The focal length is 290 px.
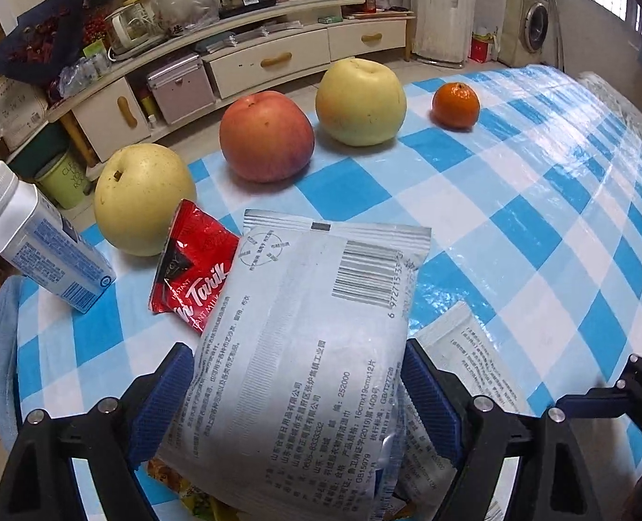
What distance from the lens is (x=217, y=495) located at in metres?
0.08

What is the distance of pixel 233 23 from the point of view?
792mm

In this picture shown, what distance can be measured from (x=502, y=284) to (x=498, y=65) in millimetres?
2348

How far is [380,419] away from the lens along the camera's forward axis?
0.284ft

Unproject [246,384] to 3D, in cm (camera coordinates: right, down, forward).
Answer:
(-2.6, 4.5, 9.5)

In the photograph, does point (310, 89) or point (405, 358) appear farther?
point (310, 89)

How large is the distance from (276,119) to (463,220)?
0.507ft

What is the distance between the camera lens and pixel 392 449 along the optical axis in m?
0.09

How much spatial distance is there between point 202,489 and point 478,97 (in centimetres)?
46.4

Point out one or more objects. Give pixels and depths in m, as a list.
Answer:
- pear (141, 200): 0.152 m
- red apple (268, 137): 0.182 m
- orange (455, 104): 0.234 m
- wide white wipes packet (310, 290): 0.113 m
- red sachet (193, 266): 0.151 m
- pale green apple (362, 102): 0.197 m

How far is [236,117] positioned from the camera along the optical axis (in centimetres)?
18.2

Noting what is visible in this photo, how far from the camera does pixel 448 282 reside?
0.17 m

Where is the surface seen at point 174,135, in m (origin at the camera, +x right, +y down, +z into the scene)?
(-0.609, -0.540, 1.022)

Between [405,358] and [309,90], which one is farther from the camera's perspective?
[309,90]

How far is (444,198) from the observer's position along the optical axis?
0.685 ft

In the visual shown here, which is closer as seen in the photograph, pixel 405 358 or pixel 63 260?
pixel 405 358

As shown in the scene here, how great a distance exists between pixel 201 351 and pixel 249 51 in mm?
1208

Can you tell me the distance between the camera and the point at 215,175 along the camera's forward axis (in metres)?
0.24
